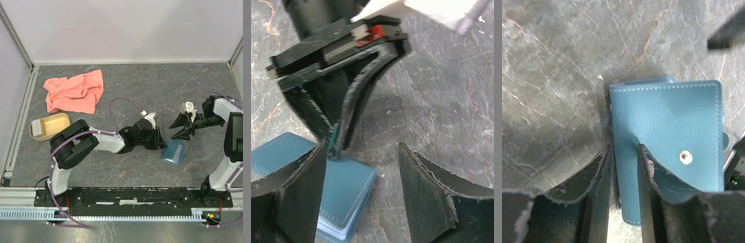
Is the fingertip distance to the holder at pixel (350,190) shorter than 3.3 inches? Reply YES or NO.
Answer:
YES.
